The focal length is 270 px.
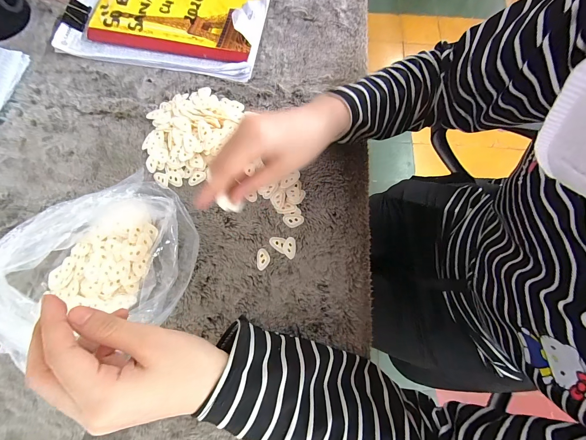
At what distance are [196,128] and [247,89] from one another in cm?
9.8

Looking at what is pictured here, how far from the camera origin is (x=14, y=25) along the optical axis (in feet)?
1.335

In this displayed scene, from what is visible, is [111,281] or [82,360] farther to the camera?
[111,281]

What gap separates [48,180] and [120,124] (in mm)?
115

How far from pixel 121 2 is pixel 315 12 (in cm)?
30.3

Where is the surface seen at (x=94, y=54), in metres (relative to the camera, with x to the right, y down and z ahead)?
(-0.299, -0.250, 0.407)

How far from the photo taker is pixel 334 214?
13.51 inches

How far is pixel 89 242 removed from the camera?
0.318m

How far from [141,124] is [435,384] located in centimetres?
71.0

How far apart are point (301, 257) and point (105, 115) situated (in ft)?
1.110

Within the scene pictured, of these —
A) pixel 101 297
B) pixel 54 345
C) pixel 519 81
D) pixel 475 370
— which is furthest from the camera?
pixel 475 370

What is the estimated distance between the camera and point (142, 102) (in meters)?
0.387

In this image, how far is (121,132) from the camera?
14.73 inches

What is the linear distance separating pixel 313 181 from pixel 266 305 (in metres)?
0.166

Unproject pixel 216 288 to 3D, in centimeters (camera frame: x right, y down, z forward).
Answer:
(-8.9, 8.0, 31.7)

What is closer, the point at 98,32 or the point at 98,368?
the point at 98,368

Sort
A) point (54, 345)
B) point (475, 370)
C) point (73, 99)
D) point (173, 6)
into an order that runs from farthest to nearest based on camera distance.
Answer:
1. point (475, 370)
2. point (173, 6)
3. point (73, 99)
4. point (54, 345)

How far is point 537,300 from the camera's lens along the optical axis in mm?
252

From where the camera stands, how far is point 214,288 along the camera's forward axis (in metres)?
0.317

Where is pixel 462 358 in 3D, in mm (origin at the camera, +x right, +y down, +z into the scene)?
(307, 251, 491)

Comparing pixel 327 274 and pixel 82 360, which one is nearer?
pixel 82 360

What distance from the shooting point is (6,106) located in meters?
0.375

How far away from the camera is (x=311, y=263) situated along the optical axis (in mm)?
328
